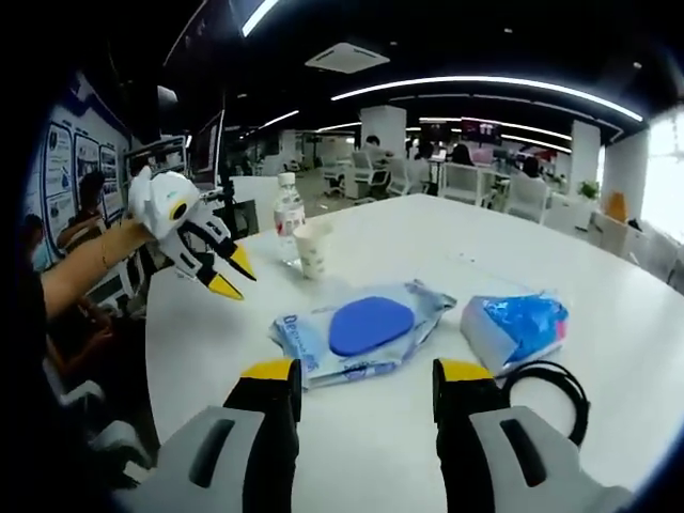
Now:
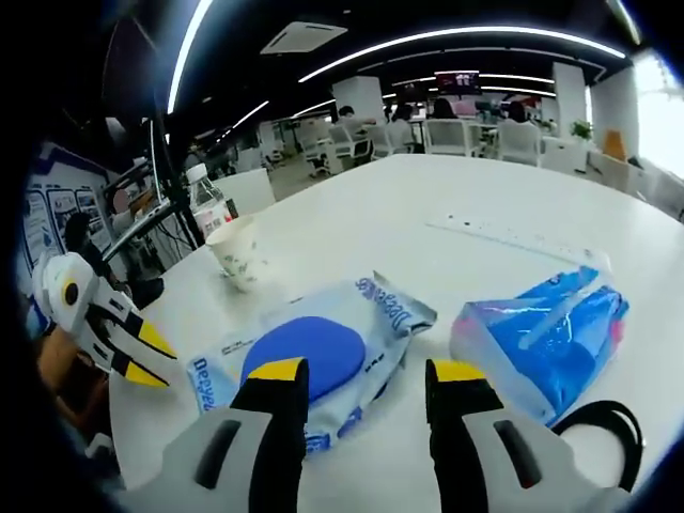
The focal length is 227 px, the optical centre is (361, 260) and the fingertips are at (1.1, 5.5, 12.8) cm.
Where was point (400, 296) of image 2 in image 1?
[434, 292]
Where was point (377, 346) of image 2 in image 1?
[422, 316]
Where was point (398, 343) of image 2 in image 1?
[435, 314]
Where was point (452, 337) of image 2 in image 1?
[463, 316]
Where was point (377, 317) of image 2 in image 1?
[421, 302]
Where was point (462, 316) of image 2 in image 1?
[470, 304]
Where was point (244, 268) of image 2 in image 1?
[320, 261]
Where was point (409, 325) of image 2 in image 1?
[442, 304]
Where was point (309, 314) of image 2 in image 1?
[377, 295]
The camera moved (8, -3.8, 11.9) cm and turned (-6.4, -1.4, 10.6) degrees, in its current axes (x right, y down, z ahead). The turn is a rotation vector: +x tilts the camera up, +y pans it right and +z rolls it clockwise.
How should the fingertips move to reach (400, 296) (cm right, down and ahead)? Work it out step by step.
In image 1: (434, 292)
Lens distortion: small
With the camera's turn undone = (434, 292) rotated by (6.4, 1.4, -10.6) degrees = (442, 252)
Disparity in y = 252 - 296 = -44 px
Pixels from centre = 252 - 260 = -8 px
Depth = (focal length * move down - pixels from centre * move ahead) / disparity = (227 * (-3.8) - (-8) * 11.9) / (-44) = (-862.6 - (-95.2)) / (-44) = -767.4 / (-44) = 17.4 cm
Right of the camera ≈ 3.1 cm
Down from the camera ≈ 2.9 cm
Offset = (right, down, depth) - fingertips = (3.1, 2.9, 17.4) - (1.1, 5.5, 12.8) = (2.0, -2.6, 4.6) cm
If I closed now, would that point be between the fingertips? no
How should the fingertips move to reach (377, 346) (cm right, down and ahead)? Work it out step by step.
In image 1: (422, 316)
Lens distortion: small
With the camera's turn undone = (422, 316) rotated by (6.4, 1.4, -10.6) degrees = (434, 278)
Disparity in y = 278 - 346 = -68 px
Pixels from centre = 278 - 260 = 18 px
Depth = (focal length * move down - pixels from centre * move ahead) / disparity = (227 * (-3.8) - 18 * 11.9) / (-68) = (-862.6 - 214.2) / (-68) = -1076.8 / (-68) = 15.8 cm
Right of the camera ≈ 1.2 cm
Down from the camera ≈ 6.4 cm
Offset = (right, down, depth) - fingertips = (1.2, 6.4, 15.8) - (1.1, 5.5, 12.8) = (0.1, 0.9, 3.0) cm
If I closed now, would that point be between the fingertips? no
